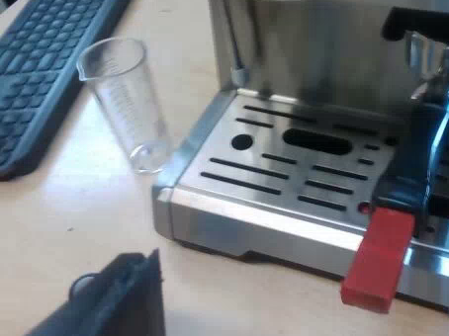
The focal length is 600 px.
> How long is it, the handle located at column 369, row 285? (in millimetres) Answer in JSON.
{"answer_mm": 49}
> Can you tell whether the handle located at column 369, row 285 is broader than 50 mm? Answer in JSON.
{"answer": false}
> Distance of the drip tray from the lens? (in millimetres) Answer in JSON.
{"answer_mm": 451}
